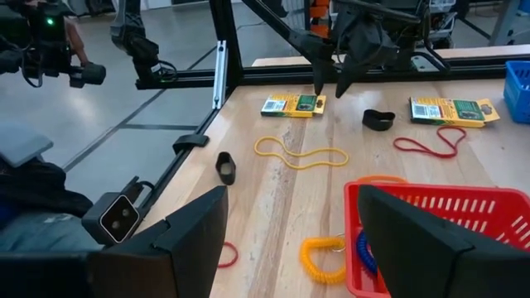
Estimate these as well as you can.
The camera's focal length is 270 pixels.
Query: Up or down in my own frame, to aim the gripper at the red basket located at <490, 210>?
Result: Down.
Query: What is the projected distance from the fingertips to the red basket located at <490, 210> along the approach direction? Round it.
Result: About 5 in.
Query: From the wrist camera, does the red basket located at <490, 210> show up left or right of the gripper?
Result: Right.
